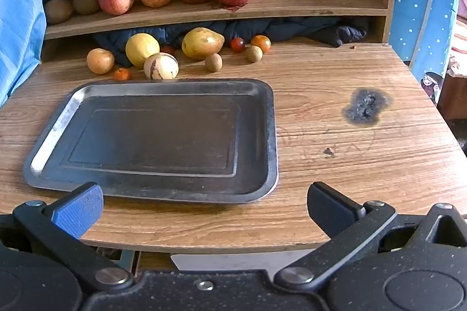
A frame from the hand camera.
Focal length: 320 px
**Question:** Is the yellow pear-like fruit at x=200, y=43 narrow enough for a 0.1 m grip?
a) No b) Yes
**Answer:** b

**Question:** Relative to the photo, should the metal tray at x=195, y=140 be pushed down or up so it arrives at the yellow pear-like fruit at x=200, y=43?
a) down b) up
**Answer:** b

